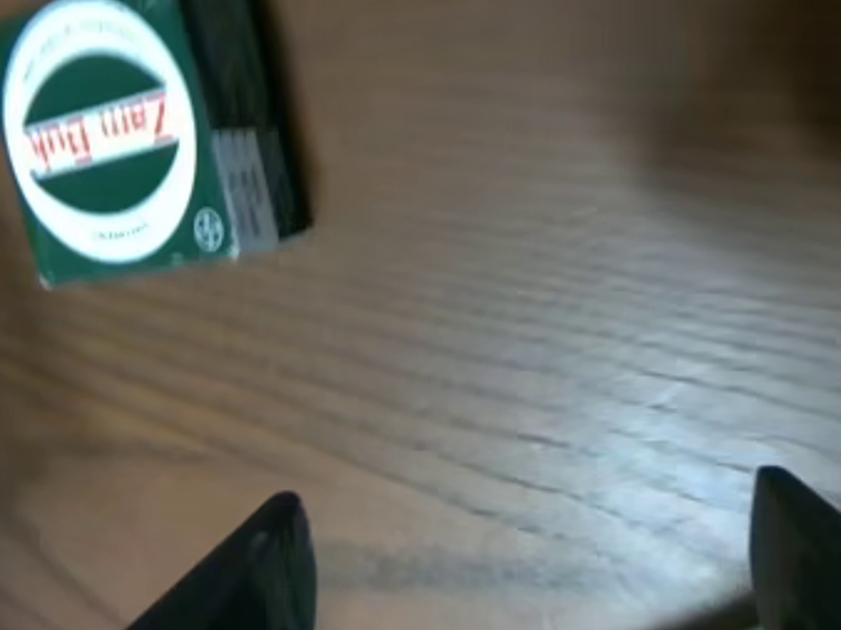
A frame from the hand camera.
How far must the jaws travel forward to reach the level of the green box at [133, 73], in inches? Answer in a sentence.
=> The approach depth from the fingertips to the green box at [133, 73] is about 3.8 in.
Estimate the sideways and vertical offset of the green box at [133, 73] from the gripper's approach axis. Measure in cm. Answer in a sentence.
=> To line the gripper up with the green box at [133, 73] in its own frame, it should move 7.9 cm left and 3.7 cm up.
